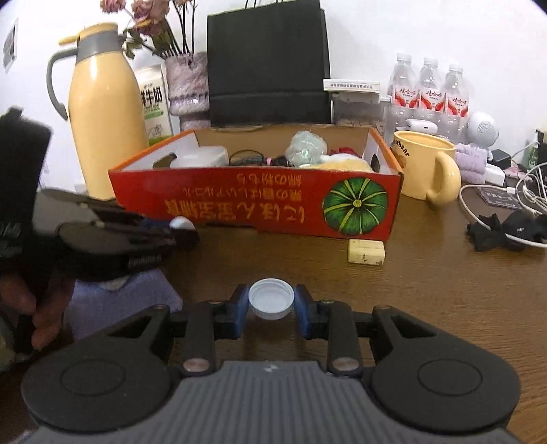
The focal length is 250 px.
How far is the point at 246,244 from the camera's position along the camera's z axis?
240 mm

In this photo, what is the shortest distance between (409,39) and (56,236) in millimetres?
637

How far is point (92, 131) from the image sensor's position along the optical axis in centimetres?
30.0

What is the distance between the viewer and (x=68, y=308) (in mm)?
166

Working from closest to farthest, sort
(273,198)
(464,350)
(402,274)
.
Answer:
(464,350)
(402,274)
(273,198)

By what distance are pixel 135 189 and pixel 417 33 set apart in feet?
1.985

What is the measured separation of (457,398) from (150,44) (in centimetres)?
70.6

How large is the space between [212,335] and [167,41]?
0.615 meters

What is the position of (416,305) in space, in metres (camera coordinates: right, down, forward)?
(0.106, 0.057, 0.162)

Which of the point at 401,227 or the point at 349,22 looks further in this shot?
the point at 349,22

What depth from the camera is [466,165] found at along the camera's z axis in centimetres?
33.3

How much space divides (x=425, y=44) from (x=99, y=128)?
64.4 cm

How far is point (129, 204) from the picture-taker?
27.6 cm

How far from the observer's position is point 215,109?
19.57 inches

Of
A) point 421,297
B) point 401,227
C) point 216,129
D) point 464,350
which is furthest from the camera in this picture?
point 216,129

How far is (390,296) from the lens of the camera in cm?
17.3

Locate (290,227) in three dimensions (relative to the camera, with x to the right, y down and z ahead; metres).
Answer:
(0.016, -0.002, 0.243)

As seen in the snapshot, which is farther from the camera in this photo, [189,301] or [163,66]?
[163,66]

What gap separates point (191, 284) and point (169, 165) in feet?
0.816

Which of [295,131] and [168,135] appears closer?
[295,131]

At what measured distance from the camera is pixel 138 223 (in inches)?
7.70

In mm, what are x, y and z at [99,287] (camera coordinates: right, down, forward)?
(-158, 53, 186)

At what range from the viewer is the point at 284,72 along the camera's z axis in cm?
41.6
